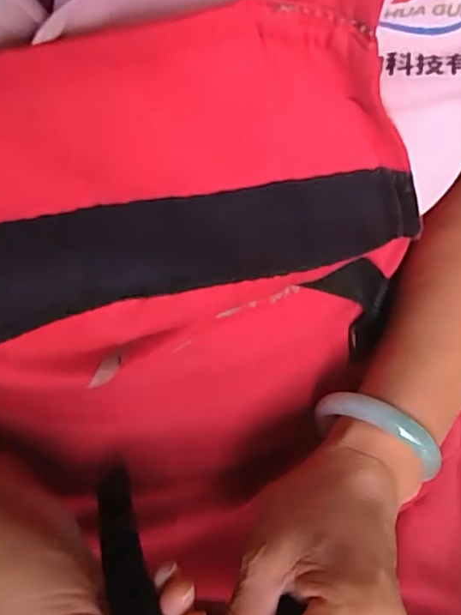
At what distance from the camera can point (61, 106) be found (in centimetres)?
17.9

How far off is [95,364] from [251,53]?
13.2 centimetres

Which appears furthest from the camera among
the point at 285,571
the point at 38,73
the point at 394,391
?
the point at 394,391

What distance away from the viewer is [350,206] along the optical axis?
0.21 metres

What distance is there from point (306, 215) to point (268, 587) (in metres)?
0.15

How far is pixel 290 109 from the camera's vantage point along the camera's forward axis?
0.606 ft

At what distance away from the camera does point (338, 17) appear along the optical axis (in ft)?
0.53

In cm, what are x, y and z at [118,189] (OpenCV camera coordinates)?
(-3.5, -3.6, 19.8)

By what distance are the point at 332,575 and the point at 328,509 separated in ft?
0.10

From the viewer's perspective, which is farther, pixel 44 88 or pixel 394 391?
pixel 394 391

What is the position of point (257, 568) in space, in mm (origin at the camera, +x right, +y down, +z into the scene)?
(11, 110, 229)

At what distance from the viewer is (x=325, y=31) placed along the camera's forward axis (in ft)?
0.54

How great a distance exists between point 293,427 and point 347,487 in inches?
2.83

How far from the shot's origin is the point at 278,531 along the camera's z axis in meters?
0.23

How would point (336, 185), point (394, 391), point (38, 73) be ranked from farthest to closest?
1. point (394, 391)
2. point (336, 185)
3. point (38, 73)

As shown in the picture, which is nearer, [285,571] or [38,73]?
[38,73]

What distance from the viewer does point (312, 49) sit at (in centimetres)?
17.1

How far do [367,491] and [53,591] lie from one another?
0.444ft

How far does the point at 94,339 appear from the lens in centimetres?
23.8

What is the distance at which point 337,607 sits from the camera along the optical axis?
0.20 metres

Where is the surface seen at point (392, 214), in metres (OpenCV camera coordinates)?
(0.060, -0.033, 0.216)

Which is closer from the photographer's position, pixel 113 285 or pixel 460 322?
pixel 113 285

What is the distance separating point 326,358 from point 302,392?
0.02 metres
